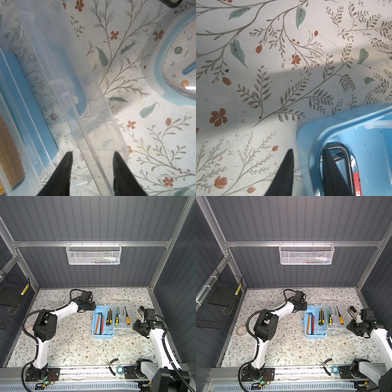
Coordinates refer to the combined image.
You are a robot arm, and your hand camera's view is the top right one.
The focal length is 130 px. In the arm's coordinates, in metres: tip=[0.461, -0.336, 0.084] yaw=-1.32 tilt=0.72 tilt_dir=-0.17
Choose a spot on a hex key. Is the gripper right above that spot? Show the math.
Hex key: pixel (345, 152)
Going straight down, the gripper lands at: (306, 157)
Offset right in the image ≈ 0.069 m
Offset up in the image ≈ -0.019 m (as if seen from straight overhead; perspective puts the point's pixel above the landing spot)
Image right, in the arm's axes = (cos(yaw), sin(yaw)) = (cos(-1.32), sin(-1.32)) = (0.248, -0.969)
Image up, in the arm's axes = (-sin(yaw), cos(yaw)) = (0.969, 0.248)
Move = offset right · image right + offset up · image up = 0.069 · (0.248, -0.969) + (-0.019) · (0.969, 0.248) = (-0.001, -0.072) m
Target = tip + move = (0.461, -0.336) + (-0.001, -0.072) = (0.460, -0.408) m
Length of the move = √((-0.001)² + (-0.072)²) = 0.072 m
Lined up (within 0.02 m)? 0.072 ≥ 0.02, so no
